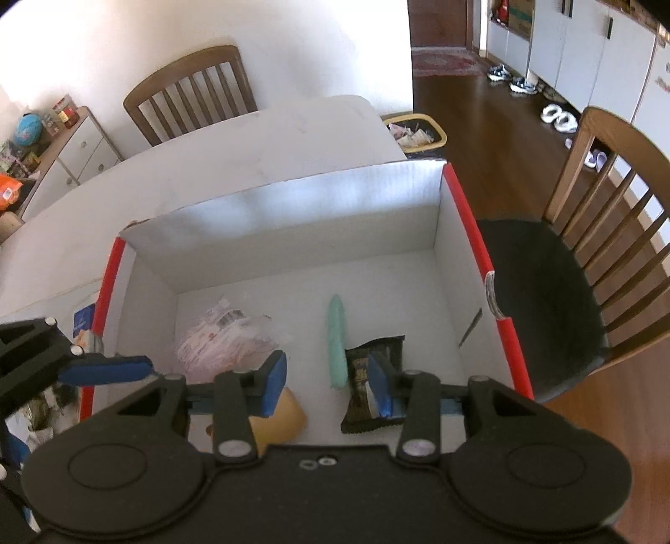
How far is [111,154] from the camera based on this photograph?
1.008 meters

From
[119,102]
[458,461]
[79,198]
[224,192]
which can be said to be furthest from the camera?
[119,102]

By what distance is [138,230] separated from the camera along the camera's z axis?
224 millimetres

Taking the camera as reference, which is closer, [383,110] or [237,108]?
[237,108]

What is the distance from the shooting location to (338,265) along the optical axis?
0.294m

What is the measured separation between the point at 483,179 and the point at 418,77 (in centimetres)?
113.3

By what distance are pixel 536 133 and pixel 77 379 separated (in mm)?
2092

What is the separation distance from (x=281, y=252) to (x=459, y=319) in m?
0.160

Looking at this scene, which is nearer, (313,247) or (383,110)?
(313,247)

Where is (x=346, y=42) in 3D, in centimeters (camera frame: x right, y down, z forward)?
(6.2, -85.9, 85.1)

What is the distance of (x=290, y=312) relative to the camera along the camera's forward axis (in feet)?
0.918

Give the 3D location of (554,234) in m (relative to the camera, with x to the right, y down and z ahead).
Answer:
(0.541, -0.126, 0.596)

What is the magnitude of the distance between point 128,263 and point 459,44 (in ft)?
10.132

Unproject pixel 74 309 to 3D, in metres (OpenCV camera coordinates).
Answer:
(-0.373, 0.032, 0.347)

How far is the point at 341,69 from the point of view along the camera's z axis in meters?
0.948

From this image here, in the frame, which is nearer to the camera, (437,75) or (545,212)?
(545,212)

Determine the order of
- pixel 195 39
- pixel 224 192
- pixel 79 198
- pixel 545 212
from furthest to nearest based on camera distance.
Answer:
1. pixel 195 39
2. pixel 545 212
3. pixel 79 198
4. pixel 224 192

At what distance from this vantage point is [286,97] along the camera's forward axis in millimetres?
1029

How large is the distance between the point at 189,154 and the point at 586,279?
847 mm

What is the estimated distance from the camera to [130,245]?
235 millimetres

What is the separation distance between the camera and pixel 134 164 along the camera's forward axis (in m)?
0.488

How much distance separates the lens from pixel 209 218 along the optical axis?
8.97 inches

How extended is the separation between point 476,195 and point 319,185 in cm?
127.1
